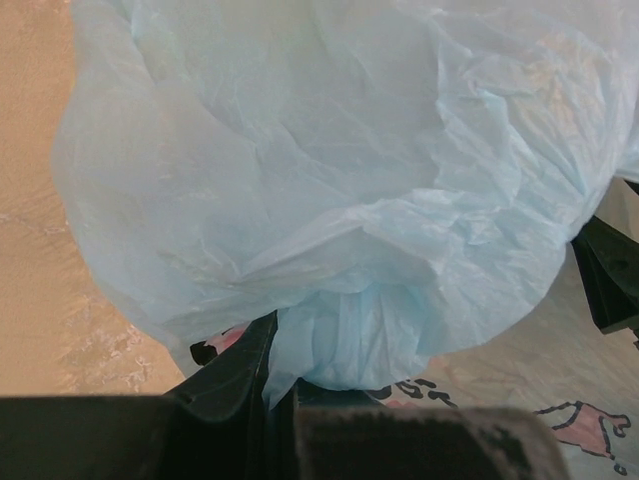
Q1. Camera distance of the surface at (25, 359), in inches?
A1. 10.9 inches.

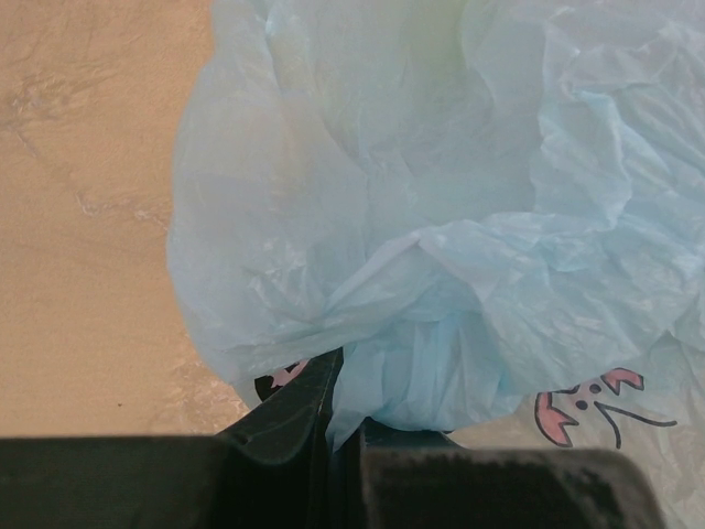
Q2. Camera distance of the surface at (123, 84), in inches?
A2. 10.9 inches.

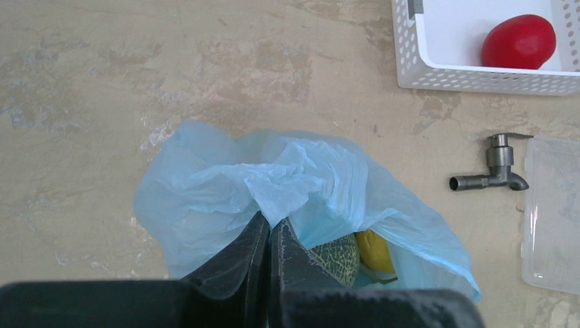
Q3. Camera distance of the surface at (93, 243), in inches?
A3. 13.7 inches.

